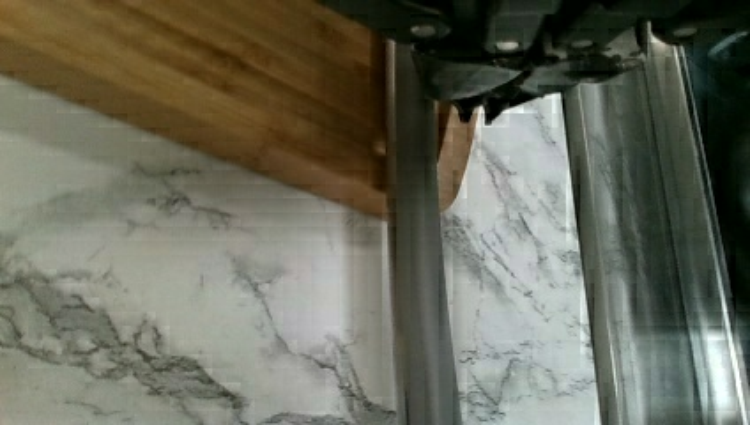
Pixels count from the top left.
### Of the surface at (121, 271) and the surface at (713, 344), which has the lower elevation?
It's the surface at (121, 271).

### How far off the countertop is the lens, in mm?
The camera is at 161 mm.

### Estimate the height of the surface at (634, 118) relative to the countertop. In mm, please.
Its height is 25 mm.

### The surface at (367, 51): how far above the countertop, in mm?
It's 20 mm up.

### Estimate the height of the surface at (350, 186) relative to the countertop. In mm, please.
Its height is 15 mm.

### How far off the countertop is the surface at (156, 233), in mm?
Its height is 0 mm.

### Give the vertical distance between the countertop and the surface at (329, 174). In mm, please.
Its height is 16 mm.

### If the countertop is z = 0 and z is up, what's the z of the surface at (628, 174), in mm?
It's 20 mm up.

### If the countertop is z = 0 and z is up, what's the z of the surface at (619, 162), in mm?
Its height is 18 mm.

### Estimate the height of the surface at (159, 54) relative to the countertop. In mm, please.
Its height is 18 mm.

